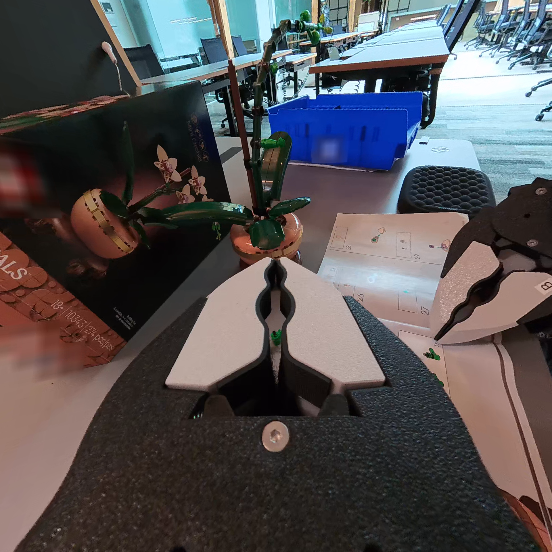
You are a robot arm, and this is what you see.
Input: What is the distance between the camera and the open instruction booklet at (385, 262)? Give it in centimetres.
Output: 29.6
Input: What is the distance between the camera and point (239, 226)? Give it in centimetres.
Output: 25.6
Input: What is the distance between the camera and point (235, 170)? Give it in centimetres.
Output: 56.9
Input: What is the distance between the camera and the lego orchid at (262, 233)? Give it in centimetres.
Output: 21.5
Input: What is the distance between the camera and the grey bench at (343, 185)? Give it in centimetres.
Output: 45.9
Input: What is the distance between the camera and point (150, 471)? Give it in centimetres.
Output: 4.5
